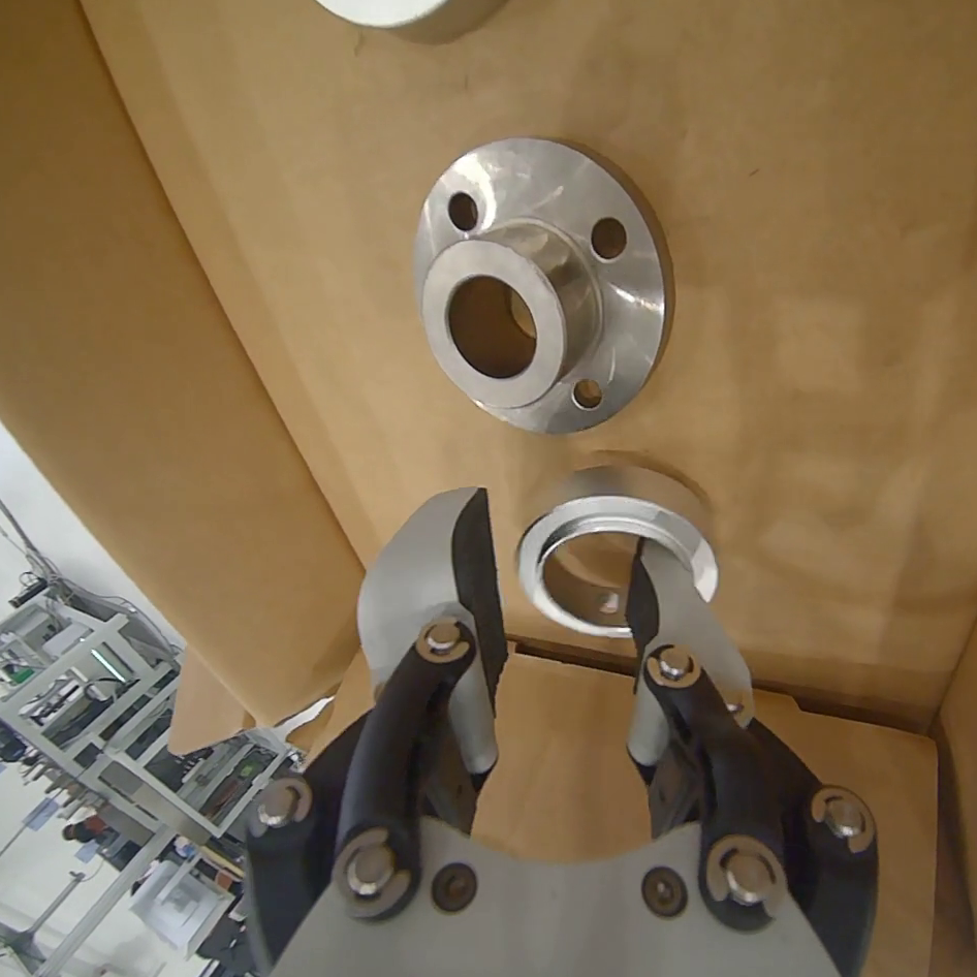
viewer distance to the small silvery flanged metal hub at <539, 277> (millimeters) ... 80
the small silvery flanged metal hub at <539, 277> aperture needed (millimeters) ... 44
